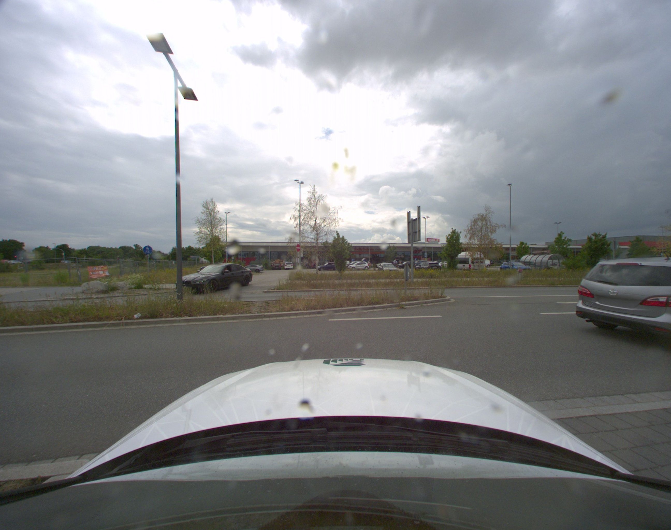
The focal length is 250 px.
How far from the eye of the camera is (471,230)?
75.2 ft

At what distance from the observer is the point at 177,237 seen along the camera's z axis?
7369 mm

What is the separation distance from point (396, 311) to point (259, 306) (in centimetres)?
423

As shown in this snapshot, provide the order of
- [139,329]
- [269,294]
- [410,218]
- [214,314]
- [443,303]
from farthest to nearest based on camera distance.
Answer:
[410,218] > [269,294] > [443,303] > [214,314] > [139,329]

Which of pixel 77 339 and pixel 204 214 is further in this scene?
pixel 204 214

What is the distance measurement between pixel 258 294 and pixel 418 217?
10.1 metres

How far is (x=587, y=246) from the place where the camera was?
95.2 ft

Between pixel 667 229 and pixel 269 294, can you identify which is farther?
pixel 667 229

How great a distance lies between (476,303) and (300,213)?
1747 centimetres

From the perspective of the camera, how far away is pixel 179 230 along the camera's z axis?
740cm

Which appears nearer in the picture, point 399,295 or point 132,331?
point 132,331

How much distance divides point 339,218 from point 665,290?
63.7 ft

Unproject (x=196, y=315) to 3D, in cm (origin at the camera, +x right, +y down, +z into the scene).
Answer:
(-377, 134, 656)

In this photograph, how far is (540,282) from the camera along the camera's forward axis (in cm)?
1549

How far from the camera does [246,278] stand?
1559 centimetres

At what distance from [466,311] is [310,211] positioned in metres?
16.0

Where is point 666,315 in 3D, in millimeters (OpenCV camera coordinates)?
(5371, 847, 4130)

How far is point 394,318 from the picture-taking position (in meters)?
6.51

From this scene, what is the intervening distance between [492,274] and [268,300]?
1941cm

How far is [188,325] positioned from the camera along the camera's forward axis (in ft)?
19.8

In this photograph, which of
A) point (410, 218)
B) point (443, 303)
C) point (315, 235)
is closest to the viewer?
point (443, 303)

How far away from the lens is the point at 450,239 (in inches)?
1116

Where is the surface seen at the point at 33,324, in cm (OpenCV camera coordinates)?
(-719, 141, 588)
